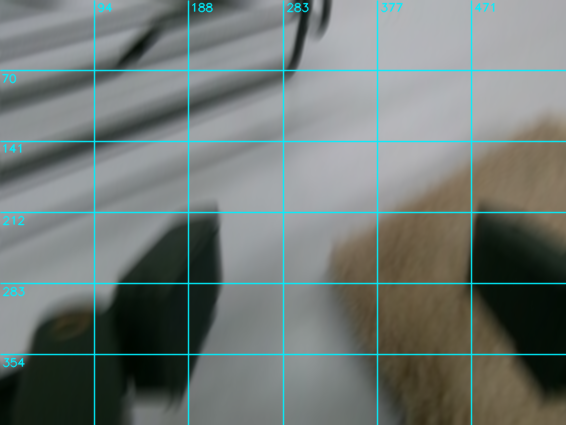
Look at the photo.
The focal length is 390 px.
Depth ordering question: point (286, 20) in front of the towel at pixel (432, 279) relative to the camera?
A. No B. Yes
A.
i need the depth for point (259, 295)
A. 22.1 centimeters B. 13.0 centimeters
B.
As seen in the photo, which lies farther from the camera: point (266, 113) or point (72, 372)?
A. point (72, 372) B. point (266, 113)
B.
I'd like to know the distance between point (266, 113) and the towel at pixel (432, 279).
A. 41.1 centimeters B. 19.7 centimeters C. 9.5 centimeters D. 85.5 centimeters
C.
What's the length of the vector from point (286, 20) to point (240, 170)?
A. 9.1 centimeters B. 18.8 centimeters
A.
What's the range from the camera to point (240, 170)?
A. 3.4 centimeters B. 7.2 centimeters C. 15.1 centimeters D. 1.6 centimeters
C.
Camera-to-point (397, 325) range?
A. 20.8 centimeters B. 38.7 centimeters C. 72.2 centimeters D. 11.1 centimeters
D.
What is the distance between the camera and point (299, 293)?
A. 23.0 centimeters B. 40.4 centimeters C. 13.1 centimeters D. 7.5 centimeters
C.
